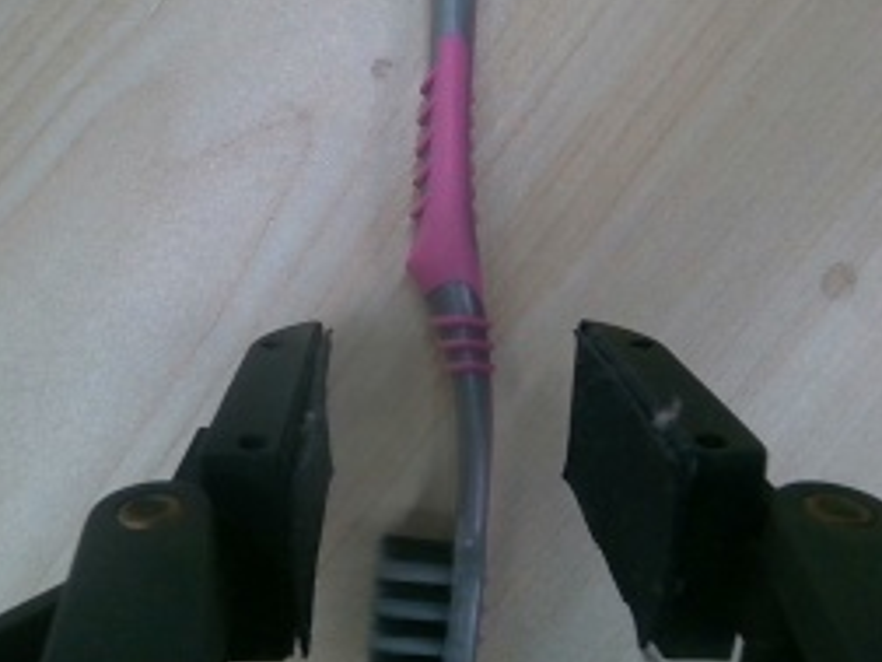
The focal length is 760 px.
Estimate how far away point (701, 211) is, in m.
0.13
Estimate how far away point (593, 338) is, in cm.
9.5
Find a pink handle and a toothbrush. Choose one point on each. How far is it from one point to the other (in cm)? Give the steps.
Pink handle: at (442, 257), depth ≈ 12.1 cm
Toothbrush: at (432, 572), depth ≈ 11.8 cm
Offset across the image ≈ 4.9 cm
Depth offset = 12.1 - 11.8 = 0.3 cm
Straight-line distance = √(offset across the image² + depth offset²) = √(4.9² + 0.3²) = 4.9 cm
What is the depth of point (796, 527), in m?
0.07
